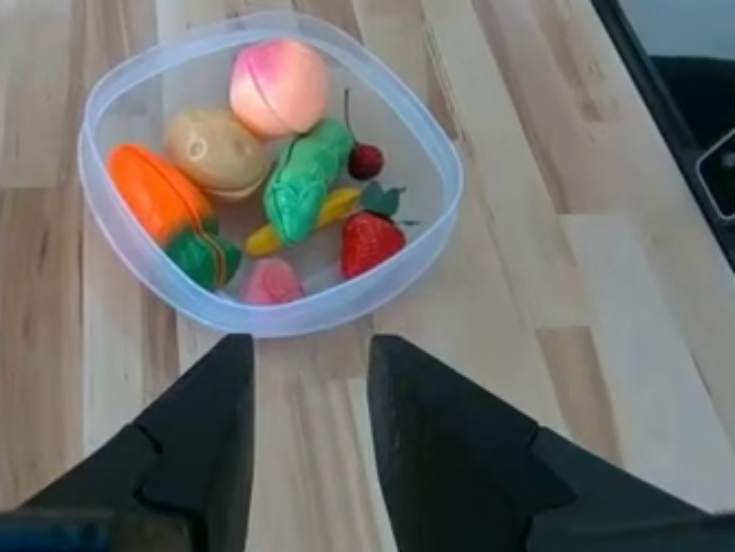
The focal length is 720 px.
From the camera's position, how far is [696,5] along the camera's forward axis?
7.037ft

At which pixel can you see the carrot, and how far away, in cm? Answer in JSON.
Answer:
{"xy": [148, 193], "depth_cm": 32.2}

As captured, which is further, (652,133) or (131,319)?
(652,133)

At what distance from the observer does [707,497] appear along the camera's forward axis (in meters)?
0.368

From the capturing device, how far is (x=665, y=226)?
1.490 feet

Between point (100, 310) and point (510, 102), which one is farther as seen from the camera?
point (510, 102)

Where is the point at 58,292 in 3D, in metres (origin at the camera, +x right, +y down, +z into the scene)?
(-0.150, 0.008, 0.330)

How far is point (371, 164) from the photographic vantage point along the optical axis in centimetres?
38.0

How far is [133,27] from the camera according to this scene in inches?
17.03

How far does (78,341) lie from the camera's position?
1.054 feet

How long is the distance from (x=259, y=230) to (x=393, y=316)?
0.269 ft

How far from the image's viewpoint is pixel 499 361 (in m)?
0.377

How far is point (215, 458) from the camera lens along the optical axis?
67 millimetres

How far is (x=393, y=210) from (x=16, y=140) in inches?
8.34

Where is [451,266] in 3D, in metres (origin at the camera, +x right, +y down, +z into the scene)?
(0.044, -0.006, 0.400)

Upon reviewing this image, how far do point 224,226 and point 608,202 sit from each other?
23.5 centimetres

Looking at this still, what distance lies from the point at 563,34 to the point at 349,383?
12.79 inches

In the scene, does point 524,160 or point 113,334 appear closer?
point 113,334
